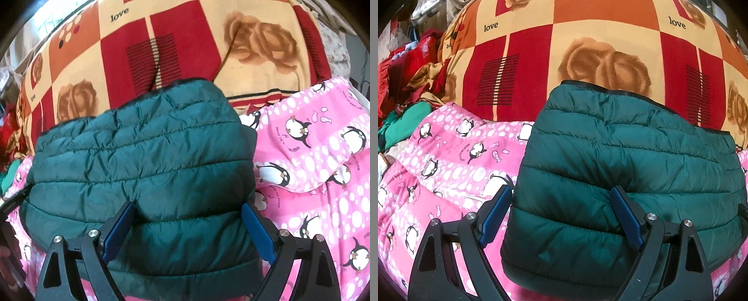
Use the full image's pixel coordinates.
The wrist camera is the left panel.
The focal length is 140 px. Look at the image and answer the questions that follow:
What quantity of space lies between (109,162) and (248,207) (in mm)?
140

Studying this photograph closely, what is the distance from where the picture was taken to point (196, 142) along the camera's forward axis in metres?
0.134

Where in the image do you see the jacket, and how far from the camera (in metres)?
(143,162), 0.134 metres

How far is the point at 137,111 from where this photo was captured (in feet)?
0.604

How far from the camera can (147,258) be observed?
9.2 centimetres

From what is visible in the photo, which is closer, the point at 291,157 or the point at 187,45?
the point at 291,157

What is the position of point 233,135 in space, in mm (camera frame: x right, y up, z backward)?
(47, 28, -135)

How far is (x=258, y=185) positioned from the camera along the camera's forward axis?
175mm

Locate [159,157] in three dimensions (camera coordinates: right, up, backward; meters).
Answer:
(-0.025, 0.006, -0.133)

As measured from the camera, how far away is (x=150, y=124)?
165mm

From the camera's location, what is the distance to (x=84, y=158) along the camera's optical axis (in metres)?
0.139

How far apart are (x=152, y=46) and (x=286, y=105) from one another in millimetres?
289

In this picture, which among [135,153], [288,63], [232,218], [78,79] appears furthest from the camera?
[78,79]

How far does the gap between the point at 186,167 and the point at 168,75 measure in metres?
0.220

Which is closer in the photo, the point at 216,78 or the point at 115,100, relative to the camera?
the point at 216,78

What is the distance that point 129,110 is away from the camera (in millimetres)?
189

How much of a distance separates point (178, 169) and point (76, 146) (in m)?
0.146

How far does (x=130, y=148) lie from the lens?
146 millimetres
